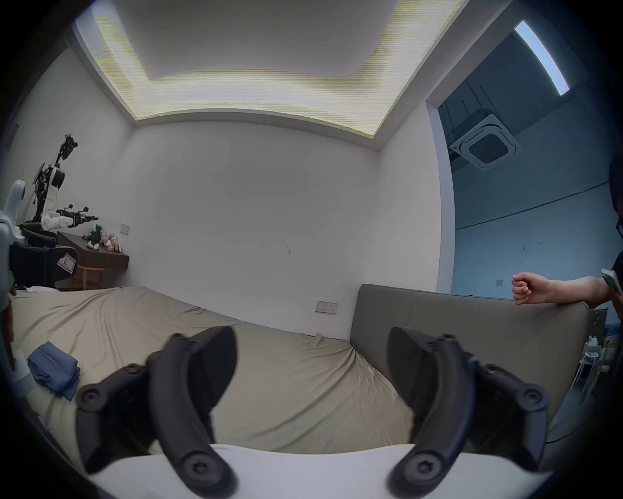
Looking at this photo, is the spot at pixel <372, 395> or the spot at pixel <354, 208> farther from where the picture was taken? Answer: spot at pixel <354, 208>
I wonder if the spot at pixel <221, 276> is further away from the camera than the spot at pixel <324, 350>. Answer: yep
What distance is the spot at pixel <187, 300> from the camera at, in m? Answer: 1.32
Looking at this photo, what's the depth of the spot at pixel <352, 228>, in m? Answer: 1.57
